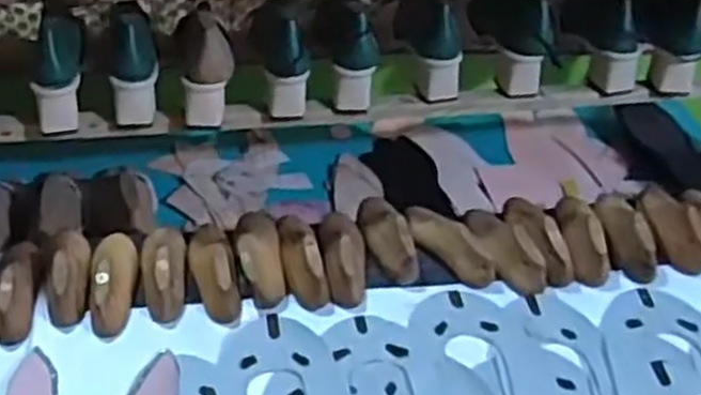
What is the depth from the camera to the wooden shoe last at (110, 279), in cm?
96.0
